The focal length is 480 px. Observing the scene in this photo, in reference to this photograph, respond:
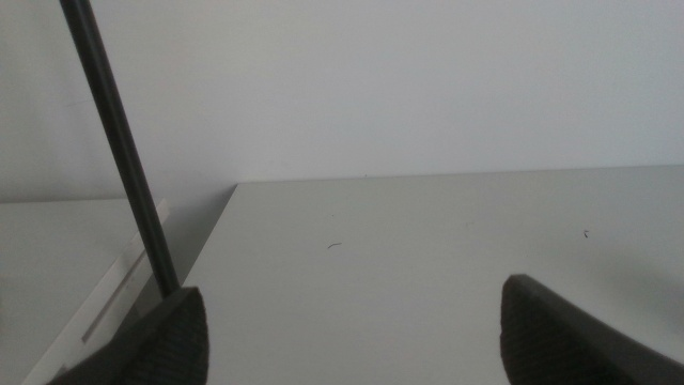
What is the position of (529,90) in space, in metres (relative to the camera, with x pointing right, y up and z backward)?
(0.222, 0.128, -0.592)

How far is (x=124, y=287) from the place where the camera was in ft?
1.779

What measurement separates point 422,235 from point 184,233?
381mm

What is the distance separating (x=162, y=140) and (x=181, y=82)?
0.088 m

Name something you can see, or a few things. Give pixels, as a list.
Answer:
- dark cable (118, 150)

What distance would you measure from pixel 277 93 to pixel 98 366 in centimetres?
55.9

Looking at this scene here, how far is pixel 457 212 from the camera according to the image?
57.4cm

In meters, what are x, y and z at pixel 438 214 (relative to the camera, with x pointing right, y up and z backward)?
(0.108, -0.023, -0.573)

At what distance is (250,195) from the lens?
656mm

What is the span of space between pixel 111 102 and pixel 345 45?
29.1cm

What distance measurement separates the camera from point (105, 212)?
641 millimetres

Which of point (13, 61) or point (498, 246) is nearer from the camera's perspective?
point (498, 246)

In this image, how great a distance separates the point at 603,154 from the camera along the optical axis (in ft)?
2.063

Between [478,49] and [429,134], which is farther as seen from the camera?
[429,134]

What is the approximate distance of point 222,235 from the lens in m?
0.566

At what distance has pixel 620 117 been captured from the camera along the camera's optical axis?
60.3cm

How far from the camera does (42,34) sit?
595 mm

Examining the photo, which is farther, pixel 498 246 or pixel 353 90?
pixel 353 90
